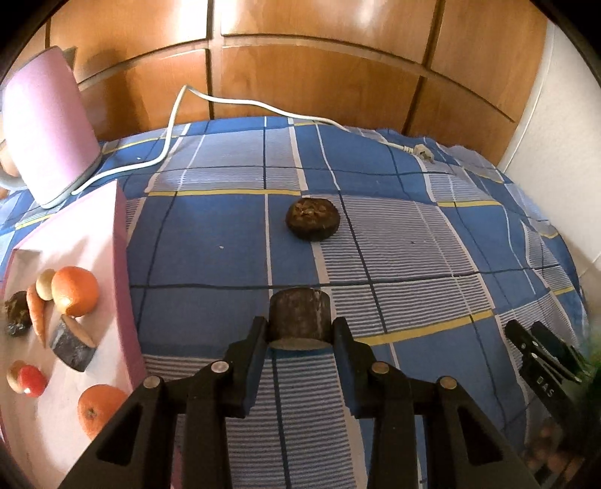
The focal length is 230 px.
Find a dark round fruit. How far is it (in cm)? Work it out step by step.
Pixel: (314, 219)
Edges: (285, 219), (340, 219)
Span in the image = 340 - 285 = 55 px
Actual span ≈ 4.5 cm
Depth = focal length · actual span / span in the image = 230 · 4.5 / 55 = 18.8 cm
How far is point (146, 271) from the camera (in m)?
0.154
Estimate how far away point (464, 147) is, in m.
0.418
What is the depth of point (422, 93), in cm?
32.5
